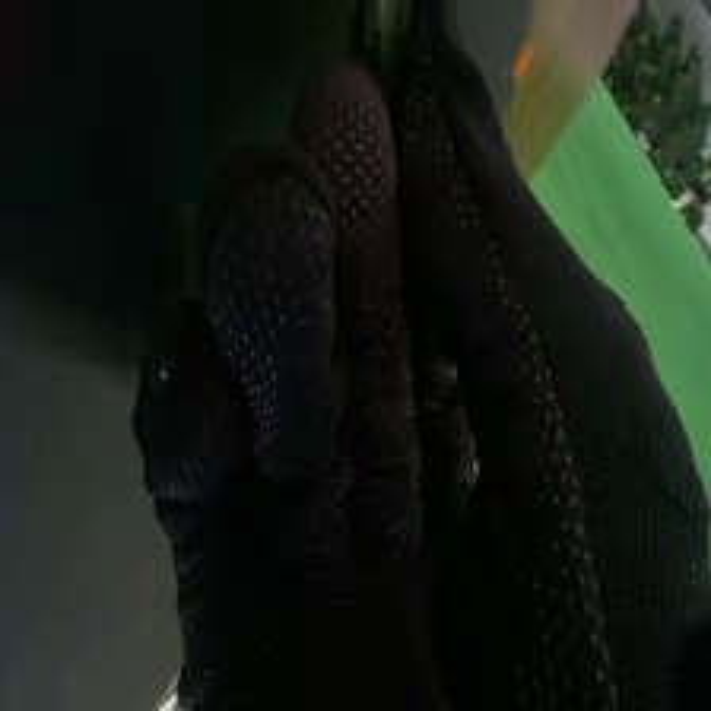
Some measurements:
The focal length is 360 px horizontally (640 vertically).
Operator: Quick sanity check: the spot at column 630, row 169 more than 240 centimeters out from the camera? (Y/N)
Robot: N.
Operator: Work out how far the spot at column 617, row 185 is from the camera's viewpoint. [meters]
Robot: 1.171 meters.
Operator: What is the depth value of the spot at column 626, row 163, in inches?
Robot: 46.1 inches.
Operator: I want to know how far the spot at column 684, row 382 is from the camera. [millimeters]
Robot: 1074 millimeters.
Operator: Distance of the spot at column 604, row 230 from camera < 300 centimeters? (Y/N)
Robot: Y.
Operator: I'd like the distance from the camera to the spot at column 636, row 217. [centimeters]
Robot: 115.8 centimeters.
